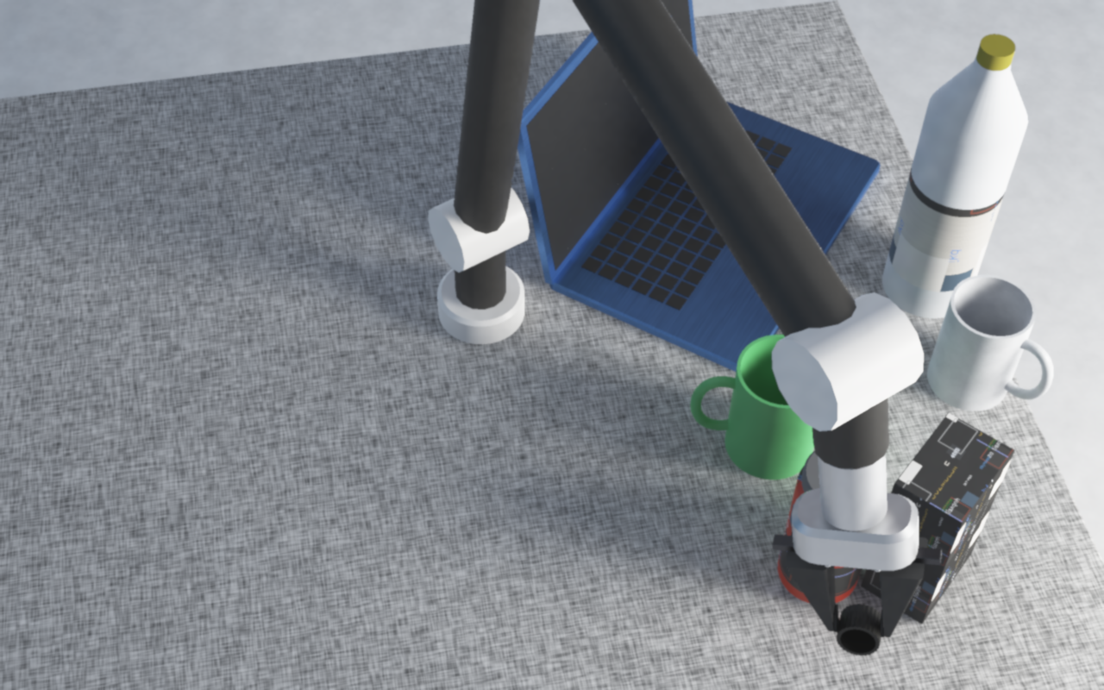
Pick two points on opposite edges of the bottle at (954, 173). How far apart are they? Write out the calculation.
True span ≈ 8.6 cm
Opposite edges: (913, 160), (1004, 190)
Apparent span = √((1004 − 913)² + (190 − 160)²) = 96 px
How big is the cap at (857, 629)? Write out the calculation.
True span ≈ 3.0 cm
Opposite edges: (837, 629), (880, 629)
Apparent span = 880 − 837 = 43 px
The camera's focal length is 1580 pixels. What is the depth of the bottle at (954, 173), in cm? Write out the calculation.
Distance = focal length × true span ÷ apparent span = 1580 × 8.6 ÷ 96 = 141.5 cm
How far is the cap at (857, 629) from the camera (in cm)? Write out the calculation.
Distance = focal length × true span ÷ apparent span = 1580 × 3.0 ÷ 43 = 110.2 cm
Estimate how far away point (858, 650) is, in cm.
115.7
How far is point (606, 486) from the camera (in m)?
1.43
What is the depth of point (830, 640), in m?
1.34
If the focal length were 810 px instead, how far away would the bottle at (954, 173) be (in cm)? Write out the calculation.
Distance = focal length × true span ÷ apparent span = 810 × 8.6 ÷ 96 = 72.6 cm
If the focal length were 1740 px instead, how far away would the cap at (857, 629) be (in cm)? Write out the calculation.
Distance = focal length × true span ÷ apparent span = 1740 × 3.0 ÷ 43 = 121.4 cm
